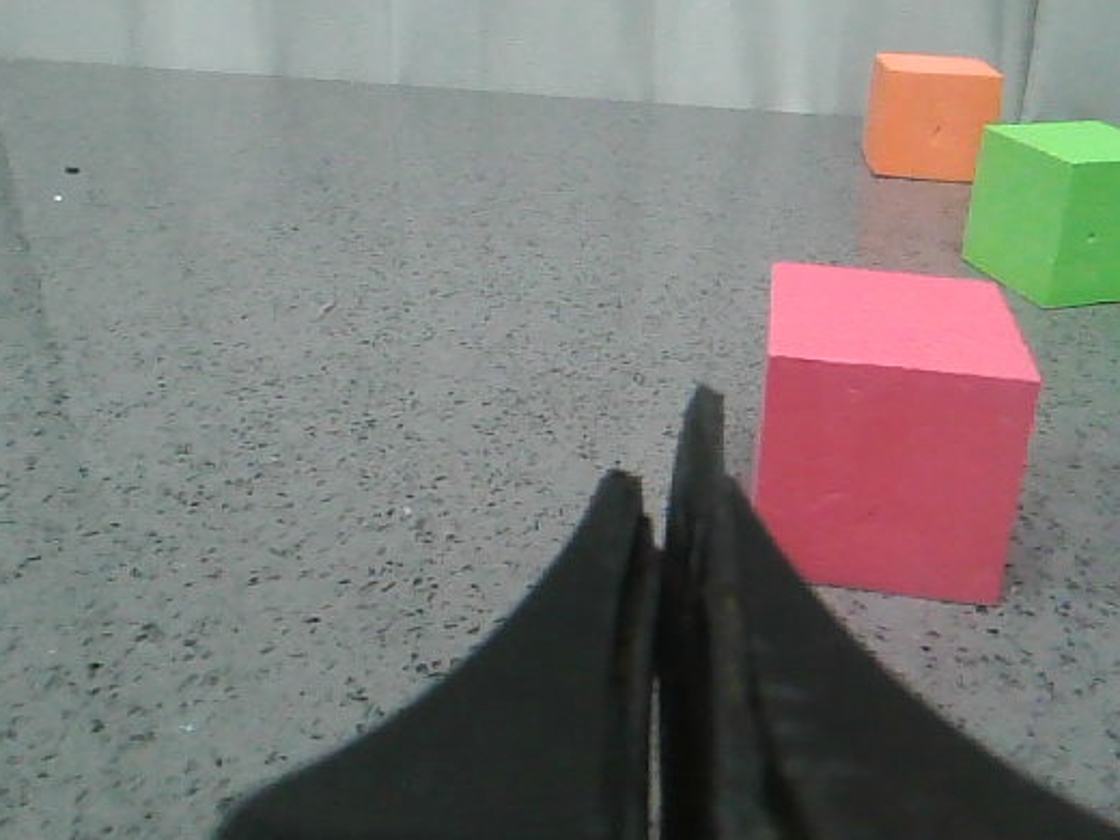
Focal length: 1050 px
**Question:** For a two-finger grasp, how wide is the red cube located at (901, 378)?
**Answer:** Something like 2.3 inches.

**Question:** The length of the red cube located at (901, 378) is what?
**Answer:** I'd say 3.2 inches.

